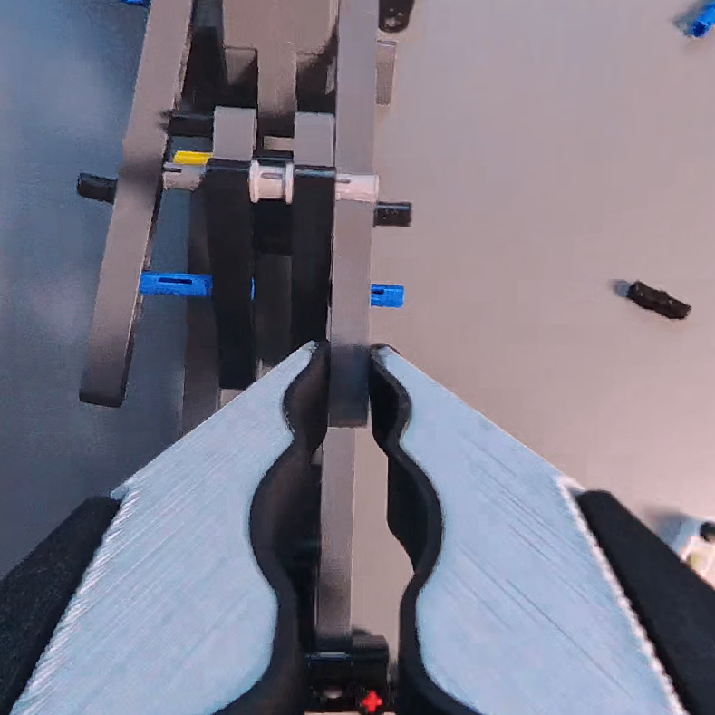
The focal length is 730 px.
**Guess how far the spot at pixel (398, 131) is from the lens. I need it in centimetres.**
20.3

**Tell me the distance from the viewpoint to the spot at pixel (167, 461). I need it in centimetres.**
10.1

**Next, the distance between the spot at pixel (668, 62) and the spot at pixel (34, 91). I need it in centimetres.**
17.3

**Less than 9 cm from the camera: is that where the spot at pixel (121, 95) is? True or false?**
False

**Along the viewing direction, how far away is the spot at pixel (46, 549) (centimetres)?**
8.5

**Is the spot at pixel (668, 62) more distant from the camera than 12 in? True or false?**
False

